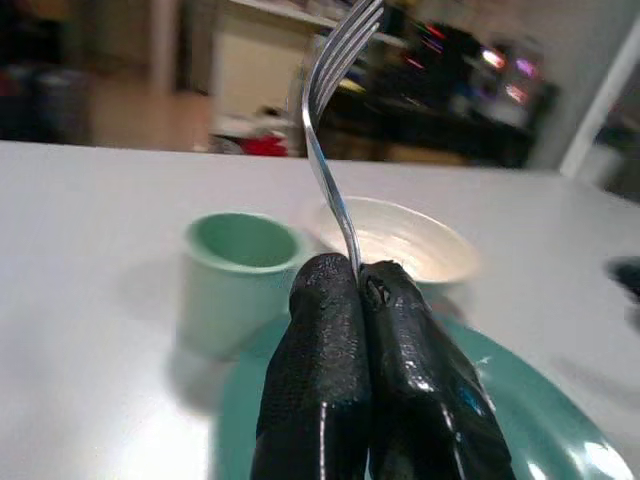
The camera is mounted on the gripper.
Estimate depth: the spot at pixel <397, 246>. 17.2 inches.
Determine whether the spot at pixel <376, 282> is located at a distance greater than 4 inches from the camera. No.
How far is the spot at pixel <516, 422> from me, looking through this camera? 10.6 inches.
